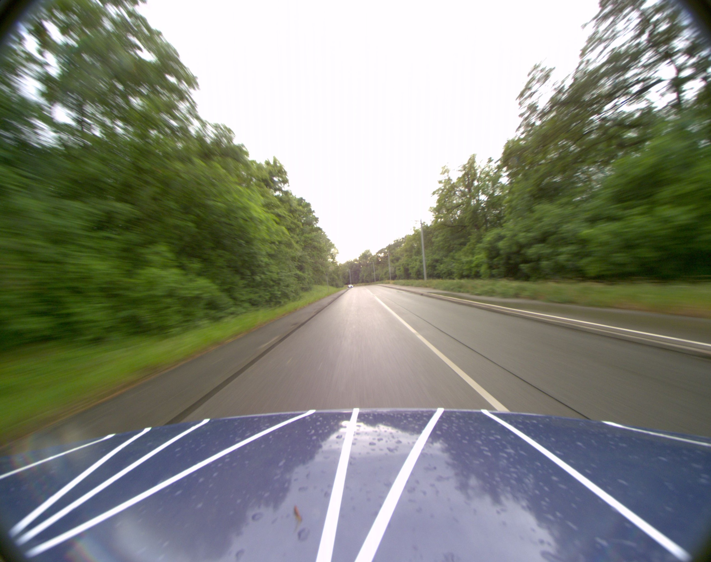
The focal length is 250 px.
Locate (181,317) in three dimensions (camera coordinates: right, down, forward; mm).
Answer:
(-5605, 1080, 7985)

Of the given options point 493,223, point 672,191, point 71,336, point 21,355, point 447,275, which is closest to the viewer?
point 21,355

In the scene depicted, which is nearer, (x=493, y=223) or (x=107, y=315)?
(x=107, y=315)

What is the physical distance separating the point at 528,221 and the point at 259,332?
18325 mm

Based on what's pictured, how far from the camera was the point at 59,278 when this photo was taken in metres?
5.88

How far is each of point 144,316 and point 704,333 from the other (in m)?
14.3

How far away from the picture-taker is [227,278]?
12.0 metres

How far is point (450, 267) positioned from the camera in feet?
106

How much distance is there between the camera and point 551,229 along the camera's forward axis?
498 inches

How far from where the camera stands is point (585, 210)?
469 inches

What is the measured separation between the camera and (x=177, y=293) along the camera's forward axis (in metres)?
7.70

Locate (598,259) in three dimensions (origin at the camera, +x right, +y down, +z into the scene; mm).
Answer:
(10113, -1010, 10469)

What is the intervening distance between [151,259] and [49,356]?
3.51m

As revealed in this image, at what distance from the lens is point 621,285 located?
1033 centimetres

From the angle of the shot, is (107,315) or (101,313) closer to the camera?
(101,313)

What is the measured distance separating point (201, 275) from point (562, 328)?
13699 millimetres

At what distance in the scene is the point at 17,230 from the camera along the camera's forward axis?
18.1ft

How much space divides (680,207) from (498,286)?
8.27 metres

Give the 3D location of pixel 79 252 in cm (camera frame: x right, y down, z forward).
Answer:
(-721, -83, 649)

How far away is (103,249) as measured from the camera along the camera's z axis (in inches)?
274

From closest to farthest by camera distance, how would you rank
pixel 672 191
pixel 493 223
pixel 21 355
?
pixel 21 355 < pixel 672 191 < pixel 493 223

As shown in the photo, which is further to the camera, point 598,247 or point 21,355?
point 598,247

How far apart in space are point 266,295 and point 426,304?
966 cm
